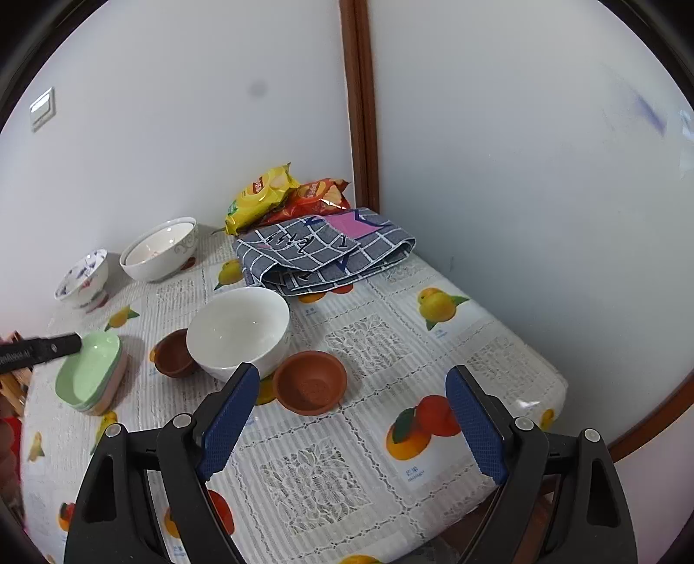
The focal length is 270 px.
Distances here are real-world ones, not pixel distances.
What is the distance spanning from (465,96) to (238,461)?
595 mm

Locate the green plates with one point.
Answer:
(91, 373)

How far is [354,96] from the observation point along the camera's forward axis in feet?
1.753

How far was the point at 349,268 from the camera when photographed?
0.395 metres

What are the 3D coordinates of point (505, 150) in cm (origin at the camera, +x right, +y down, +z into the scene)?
(23.8, -22.6, 32.1)

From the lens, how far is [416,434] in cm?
22.5

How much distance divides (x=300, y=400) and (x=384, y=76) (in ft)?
2.185

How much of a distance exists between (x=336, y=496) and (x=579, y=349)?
40.9 centimetres

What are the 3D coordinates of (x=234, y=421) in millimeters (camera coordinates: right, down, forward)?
(-41, 44, 79)

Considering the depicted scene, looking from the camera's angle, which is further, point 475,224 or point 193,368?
point 475,224

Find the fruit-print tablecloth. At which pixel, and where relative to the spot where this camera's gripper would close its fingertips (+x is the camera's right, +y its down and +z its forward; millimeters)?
[360,347], offset (8, 24, 177)

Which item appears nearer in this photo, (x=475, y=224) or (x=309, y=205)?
(x=475, y=224)

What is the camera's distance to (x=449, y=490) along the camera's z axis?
17.8 cm

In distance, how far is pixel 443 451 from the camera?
20.8 centimetres

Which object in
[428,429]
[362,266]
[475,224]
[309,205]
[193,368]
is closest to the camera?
[428,429]

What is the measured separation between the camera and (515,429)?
64 millimetres

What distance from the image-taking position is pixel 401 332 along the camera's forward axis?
32.2 centimetres

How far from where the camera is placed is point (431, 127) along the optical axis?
0.437 meters

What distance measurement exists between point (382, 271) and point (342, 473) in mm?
293

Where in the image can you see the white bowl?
(239,332)

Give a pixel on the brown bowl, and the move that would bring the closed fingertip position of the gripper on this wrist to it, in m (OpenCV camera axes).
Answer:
[310,382], offset (-0.045, 0.053, 0.135)
